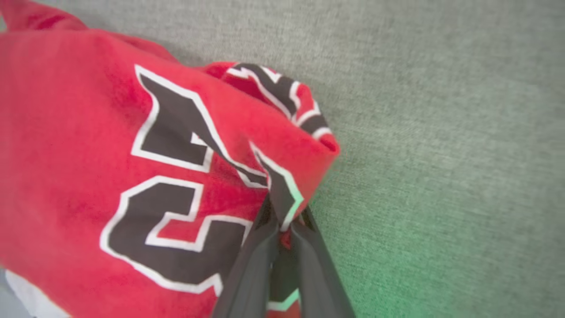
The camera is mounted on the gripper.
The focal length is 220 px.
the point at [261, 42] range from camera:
10 centimeters
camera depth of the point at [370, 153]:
9 centimeters
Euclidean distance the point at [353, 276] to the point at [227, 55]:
12 centimeters
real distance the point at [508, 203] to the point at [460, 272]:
3 centimeters
